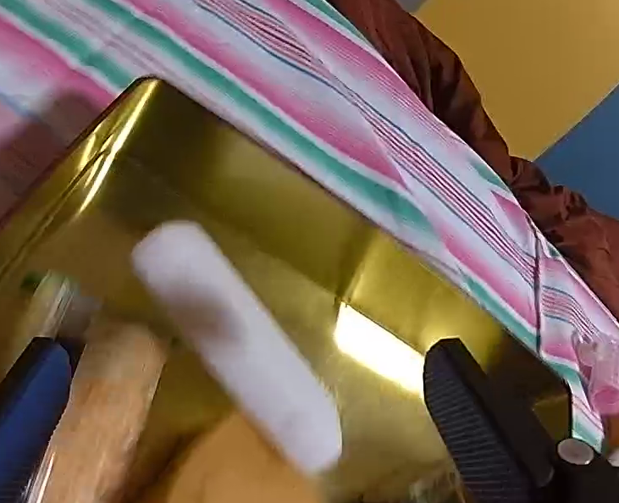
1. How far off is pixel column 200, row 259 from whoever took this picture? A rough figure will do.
0.17 metres
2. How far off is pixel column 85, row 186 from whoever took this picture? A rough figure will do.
0.19 metres
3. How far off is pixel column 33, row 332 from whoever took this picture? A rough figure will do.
0.14 metres
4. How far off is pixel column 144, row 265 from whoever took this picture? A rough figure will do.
0.16 metres
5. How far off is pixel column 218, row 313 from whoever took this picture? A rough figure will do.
0.16 metres
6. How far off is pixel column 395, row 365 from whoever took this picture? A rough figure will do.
0.26 metres
